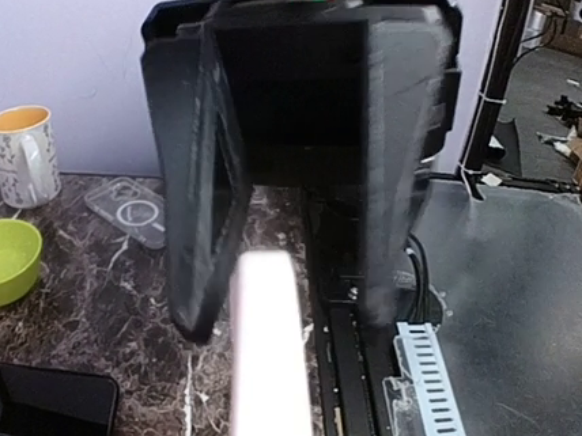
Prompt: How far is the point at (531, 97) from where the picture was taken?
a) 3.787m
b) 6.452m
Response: a

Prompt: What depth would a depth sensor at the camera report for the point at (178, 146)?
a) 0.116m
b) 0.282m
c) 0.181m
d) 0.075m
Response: a

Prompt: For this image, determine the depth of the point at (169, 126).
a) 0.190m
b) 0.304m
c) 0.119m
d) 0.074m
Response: c

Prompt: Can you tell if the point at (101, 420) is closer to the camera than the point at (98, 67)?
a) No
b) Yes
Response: b

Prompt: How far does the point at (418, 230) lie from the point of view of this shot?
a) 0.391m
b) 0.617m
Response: b

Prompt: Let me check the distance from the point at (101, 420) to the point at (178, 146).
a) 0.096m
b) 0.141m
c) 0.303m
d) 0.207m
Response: c

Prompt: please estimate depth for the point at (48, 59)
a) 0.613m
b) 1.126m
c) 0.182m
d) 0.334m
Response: a

